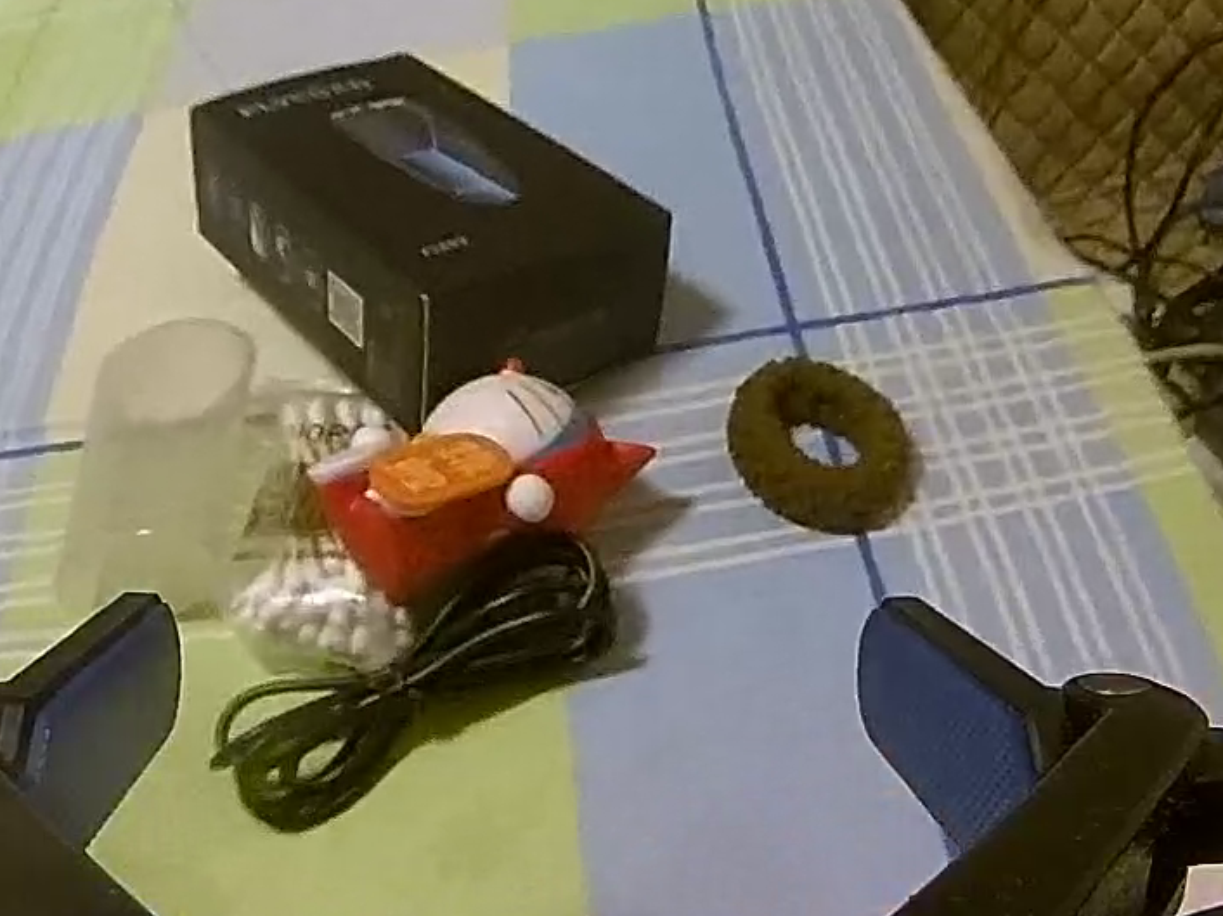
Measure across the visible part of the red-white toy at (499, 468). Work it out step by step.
Real size ≈ 6.3 cm
Edges: (340, 538), (598, 426)
Size in pixels = √((598 - 340)² + (538 - 426)²) = 281 px
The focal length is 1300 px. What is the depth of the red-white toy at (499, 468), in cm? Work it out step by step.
Distance from the camera = focal length × real size / size in pixels = 1300 × 6.3 / 281 = 29.1 cm
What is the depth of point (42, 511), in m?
0.35
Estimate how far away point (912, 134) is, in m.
0.41
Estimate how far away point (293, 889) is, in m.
0.25
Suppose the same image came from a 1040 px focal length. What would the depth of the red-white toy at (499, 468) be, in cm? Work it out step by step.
Distance from the camera = focal length × real size / size in pixels = 1040 × 6.3 / 281 = 23.3 cm
